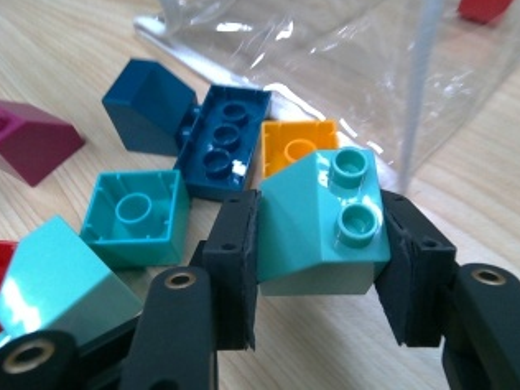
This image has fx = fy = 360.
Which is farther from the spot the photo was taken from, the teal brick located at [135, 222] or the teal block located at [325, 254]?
teal brick
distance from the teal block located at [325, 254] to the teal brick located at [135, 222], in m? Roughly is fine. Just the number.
0.08
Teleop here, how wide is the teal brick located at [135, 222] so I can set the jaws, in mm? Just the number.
35
